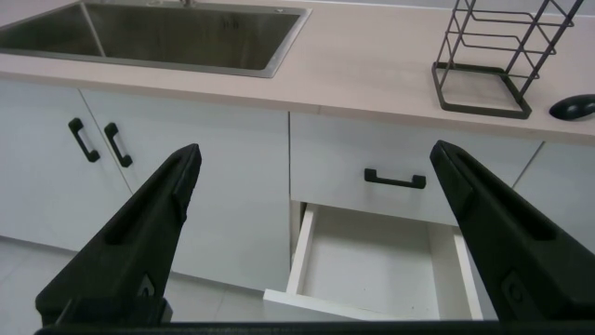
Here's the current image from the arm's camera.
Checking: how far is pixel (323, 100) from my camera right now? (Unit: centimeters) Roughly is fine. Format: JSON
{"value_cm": 45}
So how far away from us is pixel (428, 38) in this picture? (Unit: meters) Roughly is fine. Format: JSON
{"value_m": 0.67}
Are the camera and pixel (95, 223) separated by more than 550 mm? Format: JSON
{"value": true}
